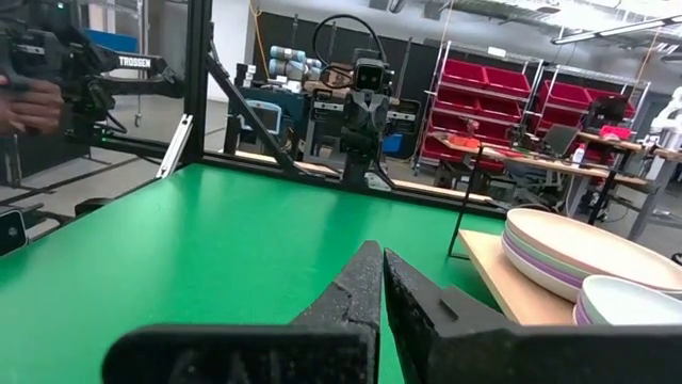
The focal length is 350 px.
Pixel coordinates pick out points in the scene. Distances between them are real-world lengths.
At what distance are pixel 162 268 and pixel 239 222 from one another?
0.496 feet

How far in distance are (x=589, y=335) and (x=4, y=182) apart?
9.521 ft

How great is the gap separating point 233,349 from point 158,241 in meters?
0.441

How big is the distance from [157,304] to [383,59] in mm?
496

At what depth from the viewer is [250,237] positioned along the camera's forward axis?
0.476 m

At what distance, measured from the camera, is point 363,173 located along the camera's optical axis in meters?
0.741

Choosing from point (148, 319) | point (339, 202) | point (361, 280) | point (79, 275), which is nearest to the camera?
point (361, 280)

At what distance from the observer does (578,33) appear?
3776mm

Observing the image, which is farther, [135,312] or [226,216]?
[226,216]

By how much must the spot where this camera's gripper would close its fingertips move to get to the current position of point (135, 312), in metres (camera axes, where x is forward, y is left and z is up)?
(0.196, 0.194, -0.087)

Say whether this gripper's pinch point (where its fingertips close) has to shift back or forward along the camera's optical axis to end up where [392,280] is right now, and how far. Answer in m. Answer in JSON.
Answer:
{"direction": "back", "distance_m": 0.023}

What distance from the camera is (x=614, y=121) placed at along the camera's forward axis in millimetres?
3514

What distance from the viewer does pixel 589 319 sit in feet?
0.810

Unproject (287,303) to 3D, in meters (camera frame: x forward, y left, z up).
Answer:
(0.358, 0.057, -0.114)

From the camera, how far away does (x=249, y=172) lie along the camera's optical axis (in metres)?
0.740

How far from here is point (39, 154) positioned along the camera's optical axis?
2.328 m

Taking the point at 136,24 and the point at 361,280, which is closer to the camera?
the point at 361,280

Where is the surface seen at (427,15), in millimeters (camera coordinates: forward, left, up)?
(3797, -949, 1956)

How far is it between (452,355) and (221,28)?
423.9cm

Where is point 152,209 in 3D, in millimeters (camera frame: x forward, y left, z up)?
(497, 272, -24)

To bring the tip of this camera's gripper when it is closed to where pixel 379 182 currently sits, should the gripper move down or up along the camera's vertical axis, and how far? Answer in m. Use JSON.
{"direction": "up", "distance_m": 0.040}

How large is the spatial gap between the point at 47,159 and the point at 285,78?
1.766m

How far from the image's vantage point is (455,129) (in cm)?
364.6

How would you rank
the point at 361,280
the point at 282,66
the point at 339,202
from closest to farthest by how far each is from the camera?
the point at 361,280 → the point at 339,202 → the point at 282,66

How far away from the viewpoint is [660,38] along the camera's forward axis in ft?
11.919

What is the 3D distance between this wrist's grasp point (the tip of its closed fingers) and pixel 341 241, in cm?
40.8

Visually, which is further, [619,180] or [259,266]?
[619,180]
